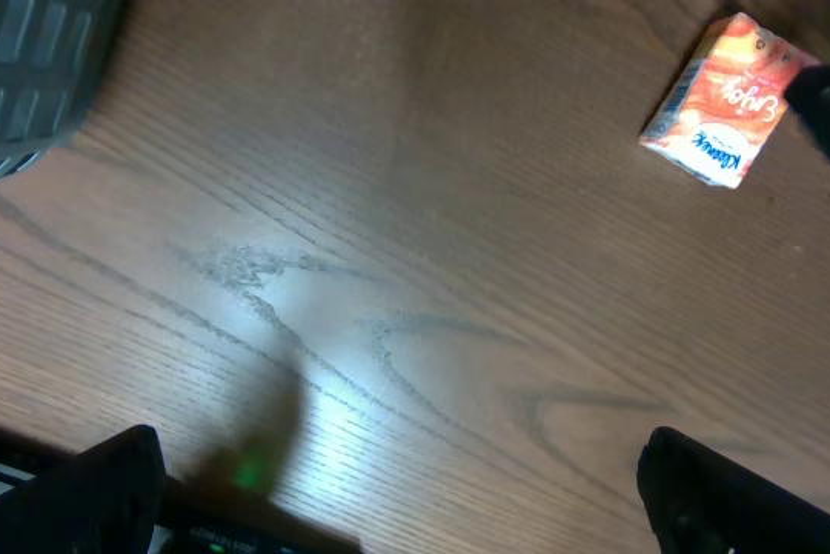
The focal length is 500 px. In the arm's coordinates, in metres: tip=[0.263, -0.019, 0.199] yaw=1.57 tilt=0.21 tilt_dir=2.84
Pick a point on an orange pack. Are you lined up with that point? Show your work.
Orange pack: at (723, 108)
Where the gripper would land: (376, 241)
Offset right in the image ~ 0.179 m
Offset up in the image ~ 0.078 m
Image right, in the arm's axes = (cos(yaw), sin(yaw)) = (cos(1.57), sin(1.57)) = (0.001, 1.000)
Image up, in the arm's axes = (-sin(yaw), cos(yaw)) = (-1.000, 0.001)
Move = offset right * image right + offset up * image up = 0.179 * (0.001, 1.000) + 0.078 * (-1.000, 0.001) = (-0.078, 0.179) m
New position = tip + move = (0.263, -0.019) + (-0.078, 0.179) = (0.185, 0.160) m
Length of the move = sqrt((-0.078)**2 + 0.179**2) = 0.195 m
Lined up (within 0.02 m)? 0.195 >= 0.02, so no
